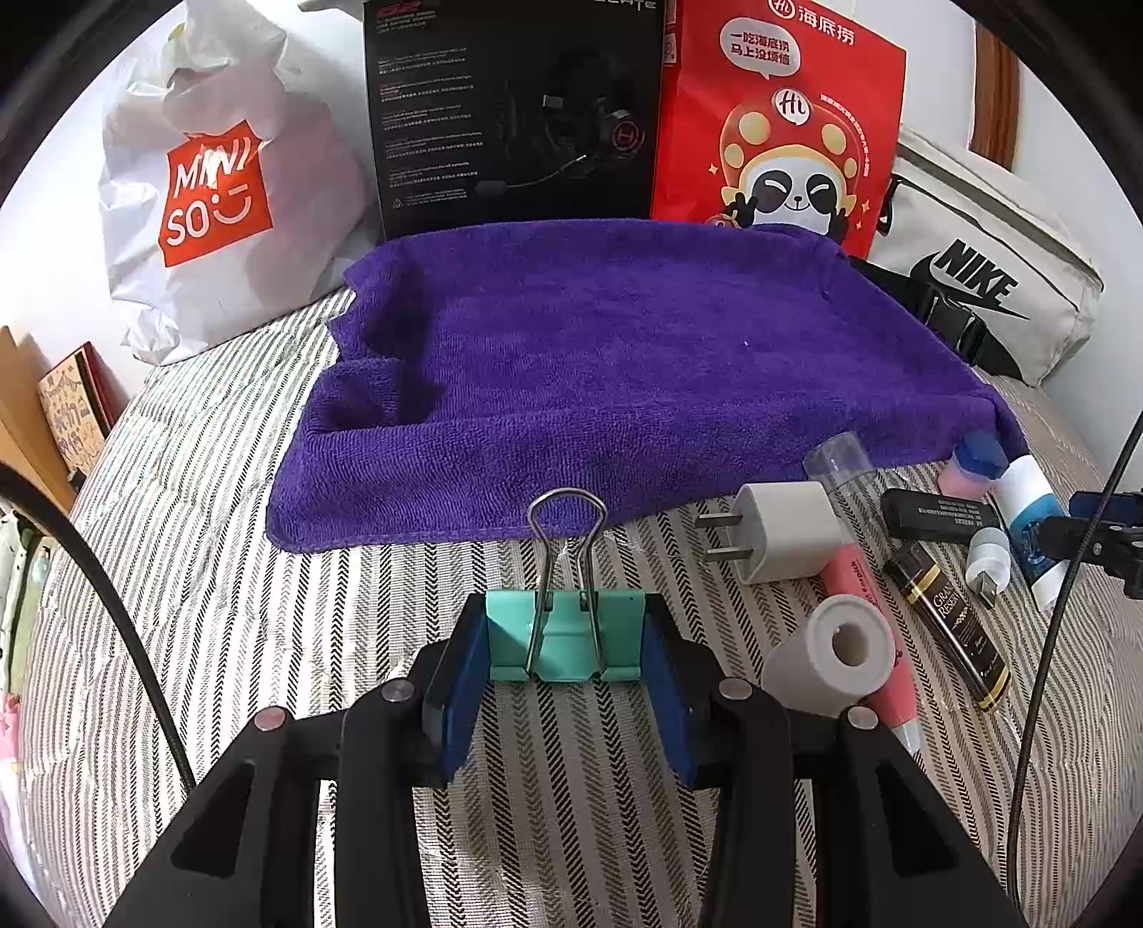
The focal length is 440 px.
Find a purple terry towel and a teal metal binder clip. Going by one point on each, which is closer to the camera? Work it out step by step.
Purple terry towel: at (636, 362), depth ≈ 19.9 cm
Teal metal binder clip: at (557, 636), depth ≈ 11.0 cm
Comparison: 11.0 < 19.9
Closer to the camera: teal metal binder clip
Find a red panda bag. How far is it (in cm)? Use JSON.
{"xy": [819, 159], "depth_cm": 23.3}
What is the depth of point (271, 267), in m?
0.215
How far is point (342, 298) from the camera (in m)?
0.268
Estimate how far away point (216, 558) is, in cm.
13.5
